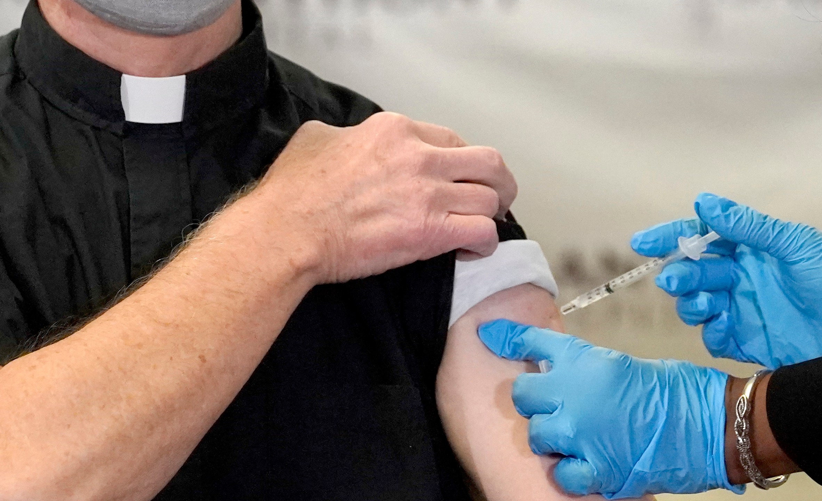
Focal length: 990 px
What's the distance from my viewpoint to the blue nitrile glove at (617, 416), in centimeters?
The camera is 52.9 cm from the blue nitrile glove at (617, 416).
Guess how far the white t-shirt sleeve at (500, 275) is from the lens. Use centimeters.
The camera is 55.8 cm from the white t-shirt sleeve at (500, 275).
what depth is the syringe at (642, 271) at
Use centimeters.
58.6 cm from the camera.
